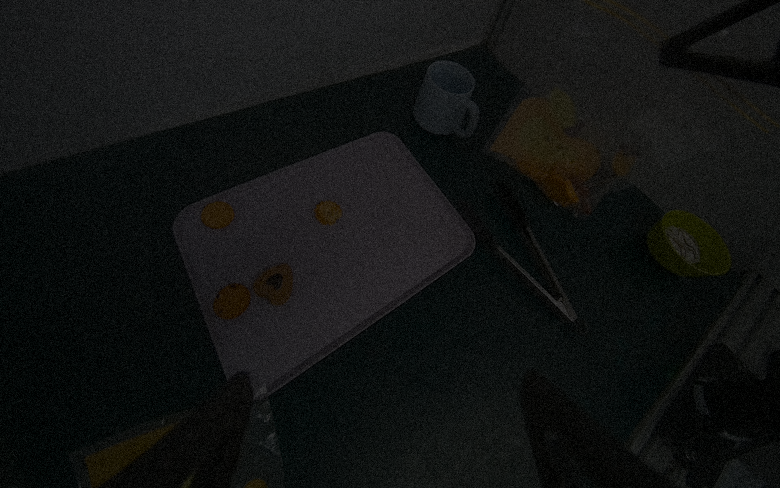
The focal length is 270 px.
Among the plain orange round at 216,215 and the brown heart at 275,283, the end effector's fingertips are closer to the brown heart.
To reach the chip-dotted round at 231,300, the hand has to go left.
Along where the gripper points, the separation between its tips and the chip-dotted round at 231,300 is 21.1 cm.
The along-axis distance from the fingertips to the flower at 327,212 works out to 32.9 cm.
